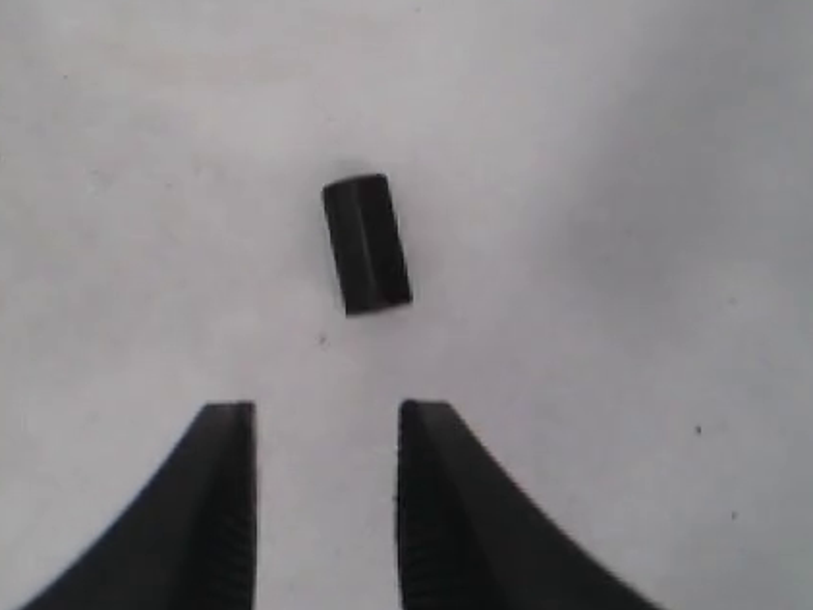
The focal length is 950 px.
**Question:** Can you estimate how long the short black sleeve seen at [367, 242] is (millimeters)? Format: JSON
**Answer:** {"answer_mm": 33}

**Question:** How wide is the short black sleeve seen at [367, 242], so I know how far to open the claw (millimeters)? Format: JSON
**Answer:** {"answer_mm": 17}

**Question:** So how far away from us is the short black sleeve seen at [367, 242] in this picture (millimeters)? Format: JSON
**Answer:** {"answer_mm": 237}

